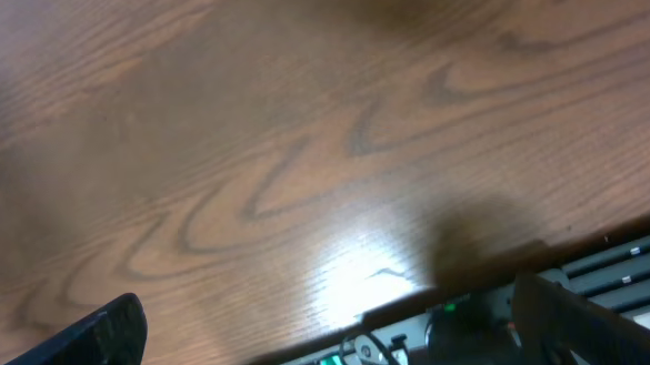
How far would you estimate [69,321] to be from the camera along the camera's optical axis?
480 millimetres

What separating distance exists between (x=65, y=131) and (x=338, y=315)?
0.420 meters

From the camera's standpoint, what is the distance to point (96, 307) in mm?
467

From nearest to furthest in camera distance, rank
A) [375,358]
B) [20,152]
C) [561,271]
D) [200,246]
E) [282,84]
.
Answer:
[561,271], [375,358], [282,84], [200,246], [20,152]

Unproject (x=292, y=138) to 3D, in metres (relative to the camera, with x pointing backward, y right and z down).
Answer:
(-0.385, -0.035, -0.047)

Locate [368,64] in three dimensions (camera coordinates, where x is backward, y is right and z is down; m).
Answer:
(-0.361, 0.043, -0.118)

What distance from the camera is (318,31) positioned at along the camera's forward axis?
0.372 m

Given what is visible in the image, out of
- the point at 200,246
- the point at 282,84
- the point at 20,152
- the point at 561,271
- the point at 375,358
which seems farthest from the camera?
the point at 20,152

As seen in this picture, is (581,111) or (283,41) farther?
(283,41)

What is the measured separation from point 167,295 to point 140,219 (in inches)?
3.95

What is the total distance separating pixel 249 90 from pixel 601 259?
37.2 centimetres

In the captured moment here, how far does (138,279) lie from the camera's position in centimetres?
44.7

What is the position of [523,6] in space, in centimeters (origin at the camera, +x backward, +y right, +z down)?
(-32.3, 17.7, -15.8)

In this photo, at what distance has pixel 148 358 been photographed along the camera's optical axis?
45.0 centimetres

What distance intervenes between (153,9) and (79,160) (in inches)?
8.48

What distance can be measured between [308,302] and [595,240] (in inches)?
10.94

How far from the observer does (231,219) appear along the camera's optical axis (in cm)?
40.9

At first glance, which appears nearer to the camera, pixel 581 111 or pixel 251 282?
pixel 581 111

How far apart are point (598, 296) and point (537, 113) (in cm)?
16.9

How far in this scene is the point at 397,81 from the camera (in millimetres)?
355

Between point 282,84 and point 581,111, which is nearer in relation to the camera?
point 581,111

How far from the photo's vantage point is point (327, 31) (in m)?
0.370

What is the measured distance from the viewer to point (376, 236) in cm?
36.9
